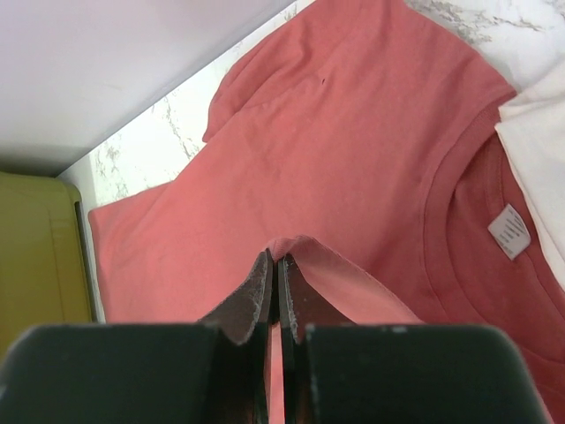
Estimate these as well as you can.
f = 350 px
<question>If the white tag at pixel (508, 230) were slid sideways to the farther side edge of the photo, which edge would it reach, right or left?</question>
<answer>left</answer>
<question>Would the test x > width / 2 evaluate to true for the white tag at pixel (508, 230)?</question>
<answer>yes</answer>
